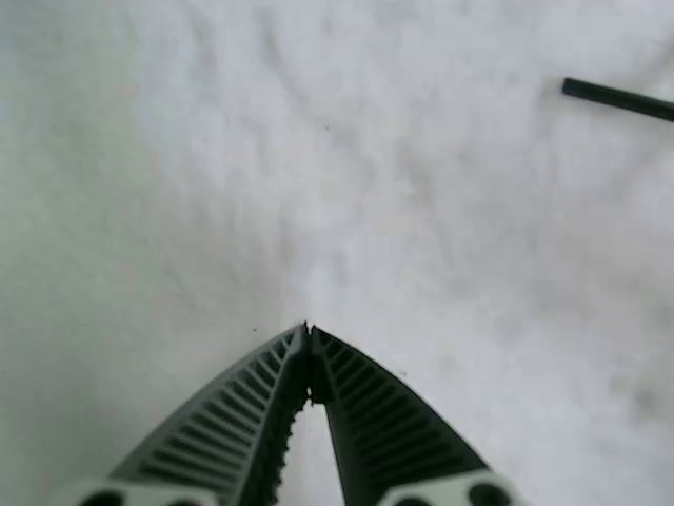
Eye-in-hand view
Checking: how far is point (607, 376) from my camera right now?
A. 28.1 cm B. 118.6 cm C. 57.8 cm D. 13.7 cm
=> D.
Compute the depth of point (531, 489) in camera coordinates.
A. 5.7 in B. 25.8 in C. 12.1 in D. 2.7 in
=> A.
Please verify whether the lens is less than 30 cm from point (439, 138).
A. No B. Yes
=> B.
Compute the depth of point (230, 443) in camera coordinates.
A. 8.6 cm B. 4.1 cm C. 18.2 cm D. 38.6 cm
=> A.
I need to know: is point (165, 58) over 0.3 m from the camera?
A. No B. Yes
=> A.
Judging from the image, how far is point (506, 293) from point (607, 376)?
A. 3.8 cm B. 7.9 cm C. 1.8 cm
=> A.
